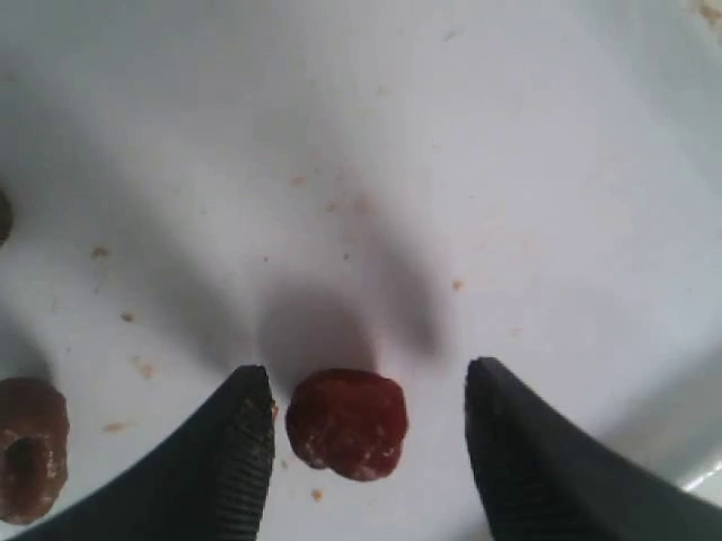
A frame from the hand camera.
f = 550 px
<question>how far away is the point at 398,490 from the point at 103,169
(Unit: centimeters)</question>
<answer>10.3cm</answer>
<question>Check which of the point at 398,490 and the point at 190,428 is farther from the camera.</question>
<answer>the point at 398,490</answer>
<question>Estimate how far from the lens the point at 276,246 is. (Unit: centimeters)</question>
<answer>12.6cm</answer>
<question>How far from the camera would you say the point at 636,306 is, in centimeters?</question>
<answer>12.9cm</answer>
